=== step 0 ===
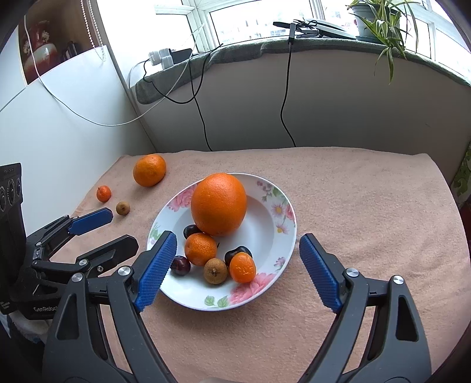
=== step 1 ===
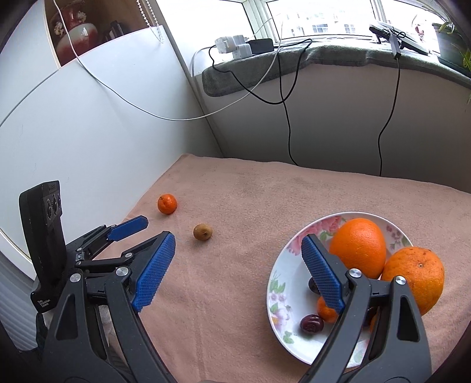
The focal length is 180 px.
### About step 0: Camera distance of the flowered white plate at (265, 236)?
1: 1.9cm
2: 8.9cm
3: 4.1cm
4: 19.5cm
4

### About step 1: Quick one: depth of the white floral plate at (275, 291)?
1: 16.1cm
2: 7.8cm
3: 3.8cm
1

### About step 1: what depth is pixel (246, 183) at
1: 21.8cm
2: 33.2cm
2

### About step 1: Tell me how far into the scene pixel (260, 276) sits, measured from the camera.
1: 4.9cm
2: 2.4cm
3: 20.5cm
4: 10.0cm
3

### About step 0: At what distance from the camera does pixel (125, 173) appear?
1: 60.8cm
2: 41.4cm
2

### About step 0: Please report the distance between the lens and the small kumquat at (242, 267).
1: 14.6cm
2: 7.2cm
1

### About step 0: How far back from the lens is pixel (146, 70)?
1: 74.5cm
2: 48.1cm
2

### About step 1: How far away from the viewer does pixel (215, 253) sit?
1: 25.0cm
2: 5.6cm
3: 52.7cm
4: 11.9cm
1

